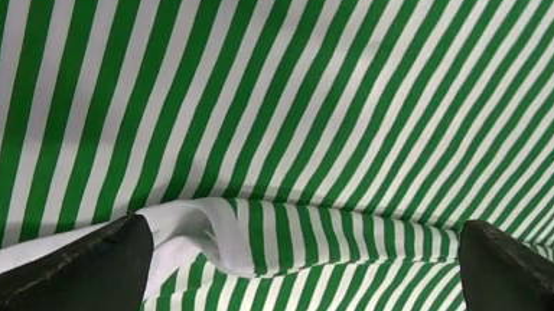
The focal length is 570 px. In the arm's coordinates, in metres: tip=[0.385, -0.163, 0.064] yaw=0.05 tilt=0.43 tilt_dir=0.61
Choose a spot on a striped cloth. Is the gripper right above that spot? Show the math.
Striped cloth: at (414, 26)
Spot straight below the gripper: (251, 132)
Gap right in the image ≈ 0.056 m
Gap up in the image ≈ 0.029 m
Image right, in the arm's axes = (cos(yaw), sin(yaw)) = (cos(0.05), sin(0.05)) = (0.999, 0.050)
Image up, in the arm's axes = (-sin(yaw), cos(yaw)) = (-0.050, 0.999)
Move = gap right · image right + gap up · image up = 0.056 · (0.999, 0.050) + 0.029 · (-0.050, 0.999) = (0.054, 0.032) m
New position = tip + move = (0.385, -0.163) + (0.054, 0.032) = (0.439, -0.131) m
Length of the move = √(0.054² + 0.032²) = 0.063 m
Lined up (within 0.02 m)? 0.063 ≥ 0.02, so no
